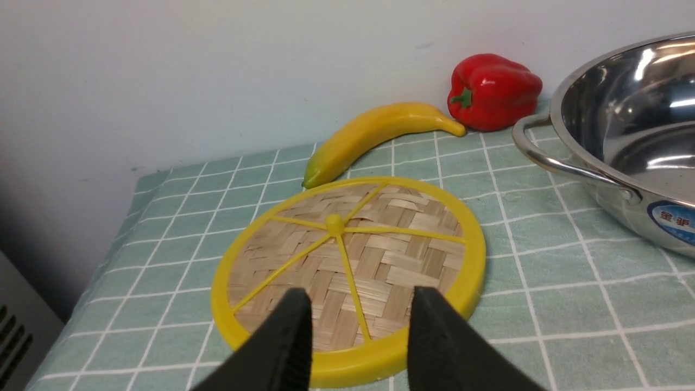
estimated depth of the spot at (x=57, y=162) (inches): 25.0
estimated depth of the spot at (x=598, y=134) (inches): 16.9
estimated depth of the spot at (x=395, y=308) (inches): 12.4
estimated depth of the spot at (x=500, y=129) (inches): 19.9
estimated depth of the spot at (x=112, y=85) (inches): 22.3
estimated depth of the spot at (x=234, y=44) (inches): 20.8
